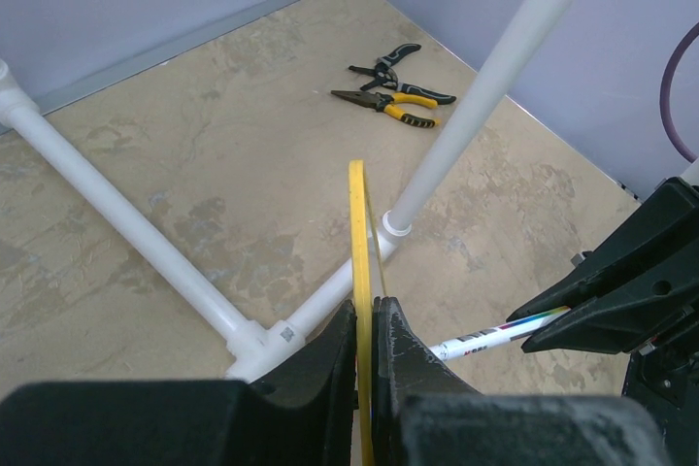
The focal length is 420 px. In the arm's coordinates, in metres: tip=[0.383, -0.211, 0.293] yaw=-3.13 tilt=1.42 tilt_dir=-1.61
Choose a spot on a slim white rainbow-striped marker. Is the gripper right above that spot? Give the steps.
Slim white rainbow-striped marker: pixel (490, 337)
Where the gripper would land: (285, 422)
Offset right in the picture ≈ 0.082 m
Offset up in the picture ≈ 0.016 m
Picture right, in the arm's axes = (cos(yaw), sin(yaw)) = (cos(-3.13), sin(-3.13)) = (-1.000, -0.012)
Picture up, in the arm's axes = (-sin(yaw), cos(yaw)) = (0.012, -1.000)
Move = offset right × picture right + offset up × picture up = 0.082 × (-1.000, -0.012) + 0.016 × (0.012, -1.000) = (-0.082, -0.017) m
New position = tip + move = (0.383, -0.211) + (-0.082, -0.017) = (0.301, -0.228) m
Length of the move = √((-0.082)² + (-0.017)²) = 0.084 m
Lined up (within 0.02 m)? 0.084 ≥ 0.02, so no
